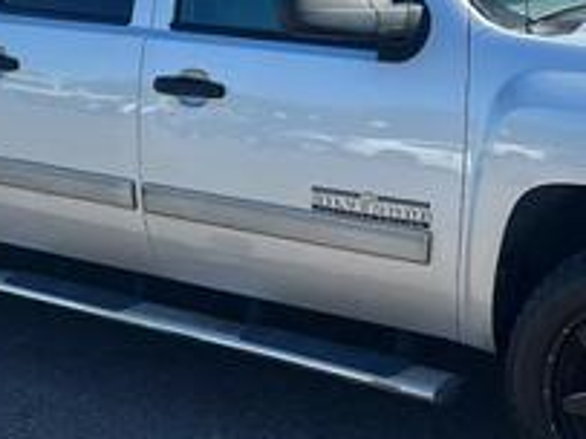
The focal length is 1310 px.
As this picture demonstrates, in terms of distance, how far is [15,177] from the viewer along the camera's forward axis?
478 cm

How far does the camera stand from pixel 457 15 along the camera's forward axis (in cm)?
357

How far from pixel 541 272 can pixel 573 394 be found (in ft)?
1.35

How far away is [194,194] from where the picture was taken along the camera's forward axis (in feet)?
13.8

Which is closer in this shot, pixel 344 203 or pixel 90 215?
pixel 344 203

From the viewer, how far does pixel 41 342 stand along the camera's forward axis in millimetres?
5441

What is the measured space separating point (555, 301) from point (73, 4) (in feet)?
6.89

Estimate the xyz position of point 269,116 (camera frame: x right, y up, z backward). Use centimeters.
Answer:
(-7, 31, -393)

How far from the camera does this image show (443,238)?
11.9 feet

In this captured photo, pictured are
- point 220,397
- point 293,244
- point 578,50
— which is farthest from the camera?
point 220,397

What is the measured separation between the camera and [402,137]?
11.9 ft

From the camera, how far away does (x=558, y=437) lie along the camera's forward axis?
3.51m

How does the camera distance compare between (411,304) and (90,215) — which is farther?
(90,215)

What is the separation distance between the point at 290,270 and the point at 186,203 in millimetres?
430

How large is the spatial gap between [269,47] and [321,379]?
1.39 meters

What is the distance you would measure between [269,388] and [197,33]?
53.0 inches

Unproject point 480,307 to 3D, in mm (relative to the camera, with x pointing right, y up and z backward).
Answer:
(525, -246, -3646)

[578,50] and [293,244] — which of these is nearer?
[578,50]

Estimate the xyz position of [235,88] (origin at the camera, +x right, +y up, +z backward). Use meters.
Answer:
(-0.17, 0.40, -4.02)

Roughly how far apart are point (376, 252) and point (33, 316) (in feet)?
8.02

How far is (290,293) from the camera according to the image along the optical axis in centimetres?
413

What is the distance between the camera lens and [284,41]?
13.0ft

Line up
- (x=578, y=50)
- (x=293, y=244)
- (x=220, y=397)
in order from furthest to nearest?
(x=220, y=397) > (x=293, y=244) > (x=578, y=50)
